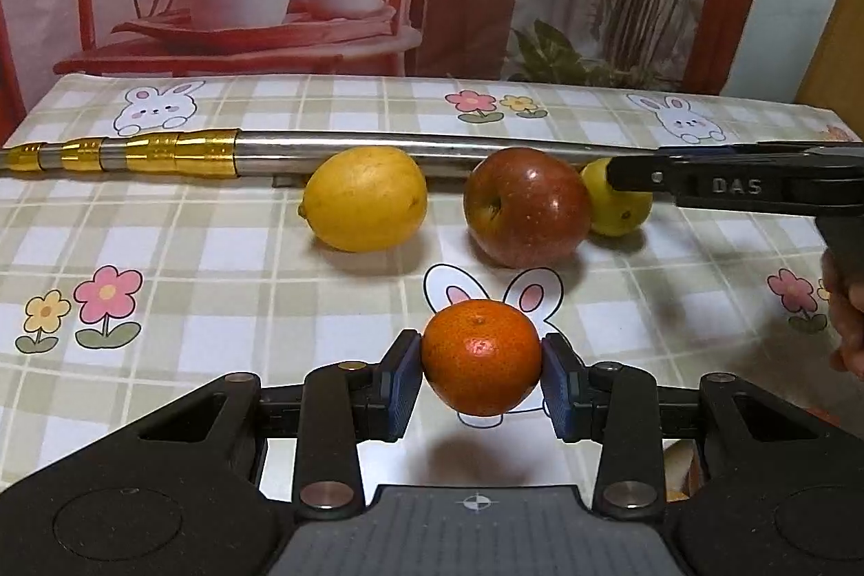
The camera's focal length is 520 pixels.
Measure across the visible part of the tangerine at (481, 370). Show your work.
Actual size ≈ 3.3 cm
Opposite edges: (481, 299), (481, 417)
Size in the image = 417 − 299 = 118 px
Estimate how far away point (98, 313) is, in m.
0.204
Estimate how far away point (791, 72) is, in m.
1.005
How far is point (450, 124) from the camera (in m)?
0.380
